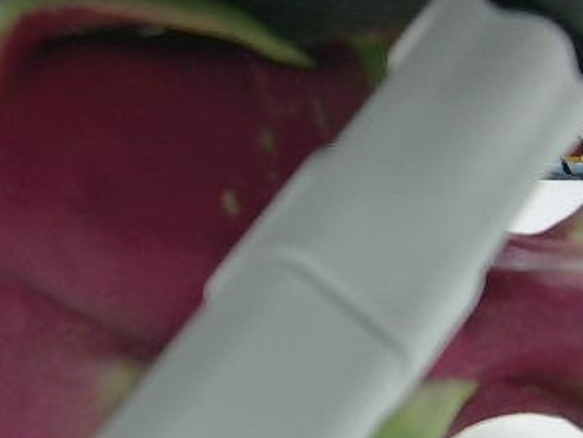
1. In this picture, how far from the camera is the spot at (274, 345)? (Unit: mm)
About 79 mm from the camera.
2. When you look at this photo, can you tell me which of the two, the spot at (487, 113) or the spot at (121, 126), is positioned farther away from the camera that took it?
I think the spot at (121, 126).
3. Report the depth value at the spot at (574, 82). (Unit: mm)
The depth is 89 mm.
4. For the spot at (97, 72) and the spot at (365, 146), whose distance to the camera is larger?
The spot at (97, 72), I'd say.
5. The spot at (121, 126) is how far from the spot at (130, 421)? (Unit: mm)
My estimate is 55 mm.
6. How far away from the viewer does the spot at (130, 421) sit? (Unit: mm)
It's about 81 mm away.
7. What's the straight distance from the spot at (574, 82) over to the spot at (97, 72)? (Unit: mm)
Straight line: 67 mm.
